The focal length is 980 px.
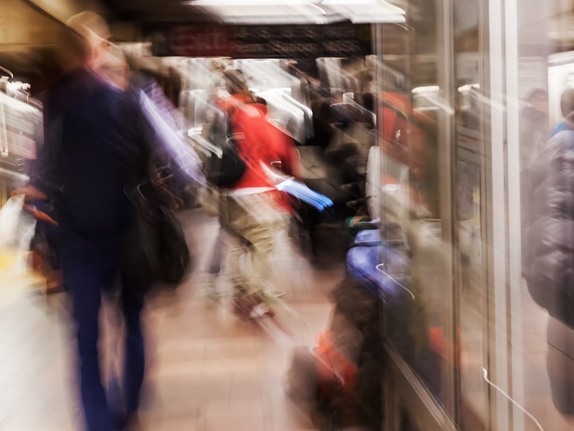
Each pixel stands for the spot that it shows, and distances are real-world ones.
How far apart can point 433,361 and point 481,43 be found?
114 cm

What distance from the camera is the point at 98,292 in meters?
3.61

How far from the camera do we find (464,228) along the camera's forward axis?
238cm

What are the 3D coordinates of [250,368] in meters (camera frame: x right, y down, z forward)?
(-0.18, 0.85, 5.61)

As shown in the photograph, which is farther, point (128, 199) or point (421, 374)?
point (128, 199)

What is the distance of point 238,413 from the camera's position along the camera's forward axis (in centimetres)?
468

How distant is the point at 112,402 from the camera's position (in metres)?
4.21

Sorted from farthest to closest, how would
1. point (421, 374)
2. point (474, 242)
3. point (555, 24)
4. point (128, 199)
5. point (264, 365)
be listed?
point (264, 365) > point (128, 199) > point (421, 374) > point (474, 242) > point (555, 24)

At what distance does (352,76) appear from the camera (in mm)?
12106

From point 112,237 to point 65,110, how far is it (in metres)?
0.47

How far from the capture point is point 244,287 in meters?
6.85

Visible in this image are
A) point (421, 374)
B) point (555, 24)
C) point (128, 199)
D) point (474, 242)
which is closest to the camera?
point (555, 24)

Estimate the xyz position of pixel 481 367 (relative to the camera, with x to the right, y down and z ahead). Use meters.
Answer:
(0.45, 0.35, 2.25)

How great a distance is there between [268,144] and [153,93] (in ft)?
10.0

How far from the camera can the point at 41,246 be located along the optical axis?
7.33 m

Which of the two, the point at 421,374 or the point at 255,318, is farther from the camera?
the point at 255,318

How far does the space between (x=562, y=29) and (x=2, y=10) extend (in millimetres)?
5717

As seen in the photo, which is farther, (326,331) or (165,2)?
(165,2)

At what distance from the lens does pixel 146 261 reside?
3.79 meters

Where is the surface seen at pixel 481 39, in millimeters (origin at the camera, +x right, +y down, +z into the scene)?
(419, -376, 2060)

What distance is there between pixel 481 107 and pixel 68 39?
1.85 meters

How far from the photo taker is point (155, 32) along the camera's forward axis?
492 inches

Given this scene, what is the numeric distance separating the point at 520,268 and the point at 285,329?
14.8 ft
